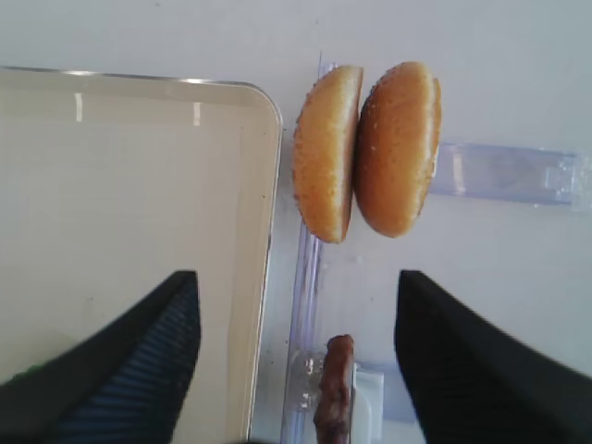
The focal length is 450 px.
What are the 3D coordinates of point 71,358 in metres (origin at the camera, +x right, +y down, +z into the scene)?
(-0.038, 0.025, 0.077)

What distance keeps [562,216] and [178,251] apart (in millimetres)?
252

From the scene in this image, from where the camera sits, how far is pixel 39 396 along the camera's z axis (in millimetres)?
63

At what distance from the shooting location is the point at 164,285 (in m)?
0.108

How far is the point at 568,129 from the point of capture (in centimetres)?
28.2

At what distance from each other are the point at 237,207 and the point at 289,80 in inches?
3.68

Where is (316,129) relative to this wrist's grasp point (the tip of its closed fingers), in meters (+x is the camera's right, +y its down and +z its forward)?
(0.009, -0.061, 0.082)

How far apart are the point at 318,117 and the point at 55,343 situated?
262 mm

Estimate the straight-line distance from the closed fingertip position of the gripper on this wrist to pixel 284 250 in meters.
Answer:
0.186

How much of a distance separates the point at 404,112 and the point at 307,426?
0.219 m

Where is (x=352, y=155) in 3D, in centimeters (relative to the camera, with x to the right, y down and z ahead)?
(2.7, -2.6, 22.8)

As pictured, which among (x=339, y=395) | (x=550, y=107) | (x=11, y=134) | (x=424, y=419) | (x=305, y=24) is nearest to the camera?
(x=424, y=419)

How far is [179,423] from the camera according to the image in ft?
1.034

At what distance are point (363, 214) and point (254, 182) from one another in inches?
3.88

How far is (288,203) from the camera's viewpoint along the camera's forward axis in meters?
0.308

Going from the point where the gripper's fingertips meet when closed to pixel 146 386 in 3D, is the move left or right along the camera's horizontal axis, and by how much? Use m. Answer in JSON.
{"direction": "left", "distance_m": 0.028}

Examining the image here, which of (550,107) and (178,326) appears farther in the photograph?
(550,107)

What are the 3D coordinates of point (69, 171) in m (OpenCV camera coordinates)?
(-0.164, -0.026, 0.326)

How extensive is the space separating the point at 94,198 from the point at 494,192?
0.272 metres

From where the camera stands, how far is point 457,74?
292 mm

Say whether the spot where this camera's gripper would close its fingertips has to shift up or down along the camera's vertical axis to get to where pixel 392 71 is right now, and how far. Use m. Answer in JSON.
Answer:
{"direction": "up", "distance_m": 0.094}

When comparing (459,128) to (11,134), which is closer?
(459,128)

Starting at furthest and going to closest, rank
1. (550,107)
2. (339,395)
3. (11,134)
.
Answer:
1. (11,134)
2. (550,107)
3. (339,395)

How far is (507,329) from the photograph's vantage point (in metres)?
0.288

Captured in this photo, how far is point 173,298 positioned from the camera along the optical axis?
0.328ft

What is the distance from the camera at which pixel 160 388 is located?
0.093 metres
